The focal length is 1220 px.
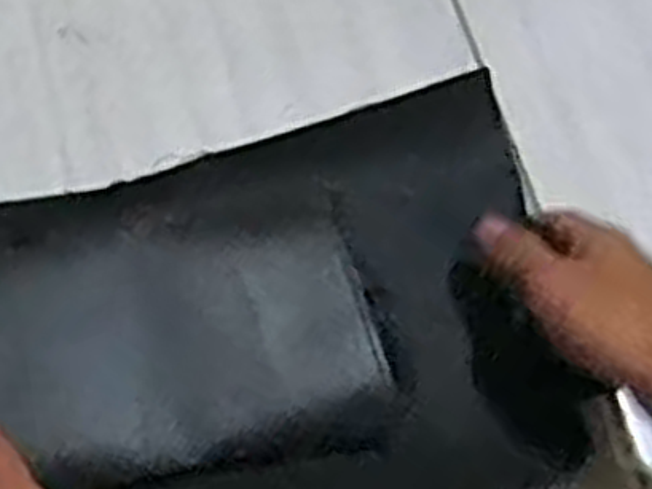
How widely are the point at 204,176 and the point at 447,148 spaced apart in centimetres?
12.3

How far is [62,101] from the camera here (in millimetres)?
658

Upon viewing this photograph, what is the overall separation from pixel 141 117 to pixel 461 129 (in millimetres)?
174

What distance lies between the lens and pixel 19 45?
0.67 metres

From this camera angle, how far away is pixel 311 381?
0.58 m

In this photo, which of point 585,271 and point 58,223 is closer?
point 585,271

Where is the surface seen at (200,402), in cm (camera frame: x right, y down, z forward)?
(-5.9, 7.3, 57.4)

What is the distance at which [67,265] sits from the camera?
23.82 inches

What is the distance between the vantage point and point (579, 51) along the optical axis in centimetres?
67.1

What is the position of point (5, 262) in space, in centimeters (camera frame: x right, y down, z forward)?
(-16.1, 0.9, 60.7)

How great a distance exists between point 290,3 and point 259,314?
0.650 feet

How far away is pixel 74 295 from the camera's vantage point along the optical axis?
59.8 cm

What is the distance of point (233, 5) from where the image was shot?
690 mm

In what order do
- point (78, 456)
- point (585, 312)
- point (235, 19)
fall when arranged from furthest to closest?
point (235, 19), point (78, 456), point (585, 312)

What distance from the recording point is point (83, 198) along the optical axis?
62.5 cm

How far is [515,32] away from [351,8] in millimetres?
93

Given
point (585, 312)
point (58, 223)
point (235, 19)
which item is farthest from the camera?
point (235, 19)

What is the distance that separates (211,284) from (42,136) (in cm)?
13.3

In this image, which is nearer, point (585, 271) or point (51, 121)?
point (585, 271)

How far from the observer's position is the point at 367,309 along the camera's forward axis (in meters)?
0.59

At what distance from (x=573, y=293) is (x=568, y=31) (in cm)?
22.0

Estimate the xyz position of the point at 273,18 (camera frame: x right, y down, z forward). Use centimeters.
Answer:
(-3.0, -12.9, 68.6)
